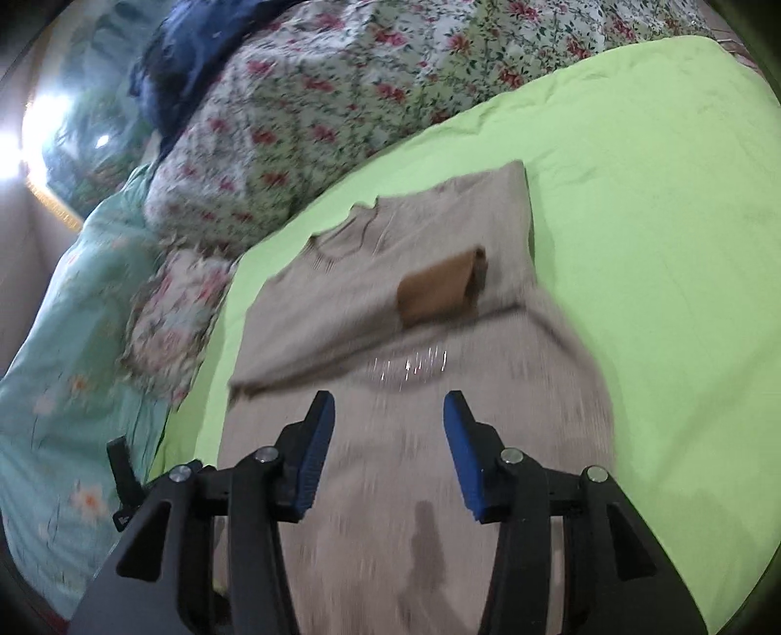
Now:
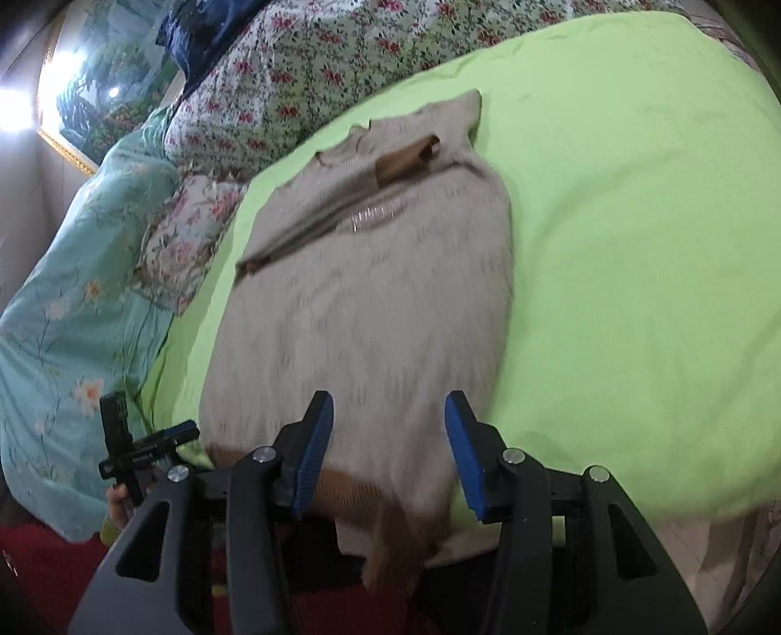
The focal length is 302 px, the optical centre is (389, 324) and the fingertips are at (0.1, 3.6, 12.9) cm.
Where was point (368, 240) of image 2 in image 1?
[396, 407]
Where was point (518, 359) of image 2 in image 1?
out of view
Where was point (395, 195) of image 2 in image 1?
[428, 344]
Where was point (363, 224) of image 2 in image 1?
[387, 384]
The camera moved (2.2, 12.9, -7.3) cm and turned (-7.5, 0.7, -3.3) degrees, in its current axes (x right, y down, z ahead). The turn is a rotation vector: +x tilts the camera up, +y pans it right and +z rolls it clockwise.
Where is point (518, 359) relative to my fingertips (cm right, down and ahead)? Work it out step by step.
Same point in image 1: out of view, so can't triangulate
Depth by eye ~ 14.9 cm
Right of the camera ~ 6.8 cm
Down from the camera ~ 1.9 cm
Offset = (right, down, depth) - fingertips = (6.8, 1.9, 14.9) - (0.1, 3.6, 12.9) = (6.7, -1.7, 2.0) cm
Between the fingers? no
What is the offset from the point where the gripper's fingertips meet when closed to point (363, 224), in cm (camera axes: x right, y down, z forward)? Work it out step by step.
Same point in image 1: (387, 384)
Lens distortion: small
Corrected for the turn = (387, 384) rotated by (7.5, -0.7, 3.3) degrees = (381, 343)
Disparity in y = 343 - 224 = 119 px
Pixels from centre = 343 - 324 = 19 px
Depth = (focal length * move down - pixels from centre * move ahead) / disparity = (302 * 12.9 - 19 * (-7.3)) / 119 = (3895.8 - (-138.7)) / 119 = 4034.5 / 119 = 33.9 cm
Right of the camera ~ -3.0 cm
Down from the camera ~ -11.7 cm
Offset = (right, down, depth) - fingertips = (-3.0, -11.7, 33.9) - (0.1, 3.6, 12.9) = (-3.1, -15.3, 21.0) cm
Between the fingers? no
